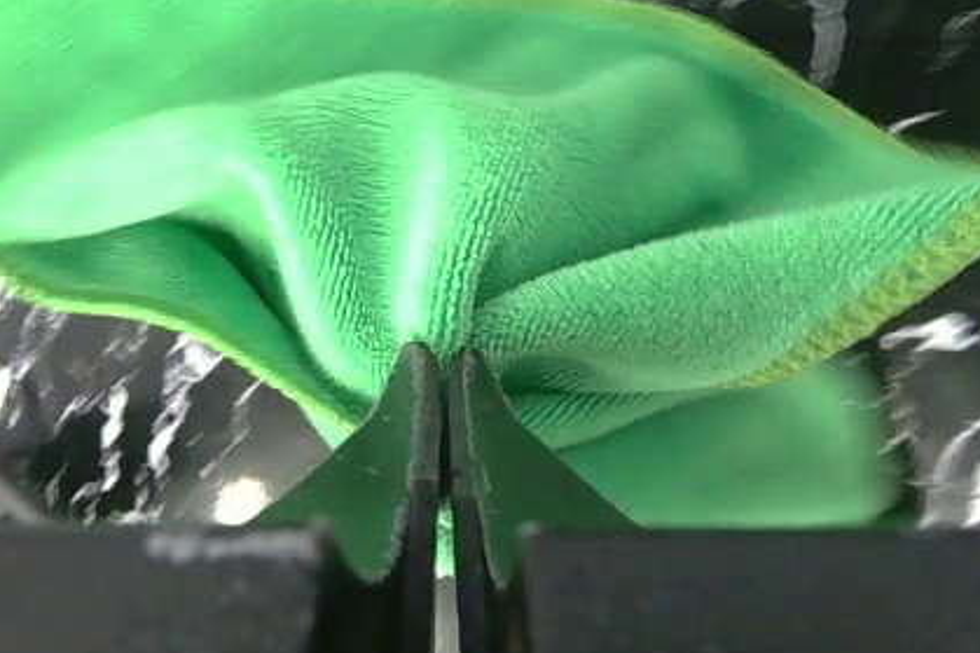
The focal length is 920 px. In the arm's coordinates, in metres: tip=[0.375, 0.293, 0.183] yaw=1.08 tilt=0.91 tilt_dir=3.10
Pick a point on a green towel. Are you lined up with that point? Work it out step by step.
Green towel: pixel (302, 167)
Spot straight below the gripper: (713, 268)
Gap right in the picture: about -0.025 m
Gap up in the picture: about 0.033 m
Picture right, in the arm's axes = (cos(yaw), sin(yaw)) = (cos(1.08), sin(1.08)) = (0.471, 0.882)
Picture up, in the arm's axes = (-sin(yaw), cos(yaw)) = (-0.882, 0.471)
Move = gap right * picture right + gap up * picture up = -0.025 * (0.471, 0.882) + 0.033 * (-0.882, 0.471) = (-0.041, -0.007) m
Target = tip + move = (0.375, 0.293) + (-0.041, -0.007) = (0.334, 0.286) m
Length of the move = sqrt((-0.041)^2 + (-0.007)^2) = 0.042 m
Lined up (within 0.02 m)? 0.042 >= 0.02, so no
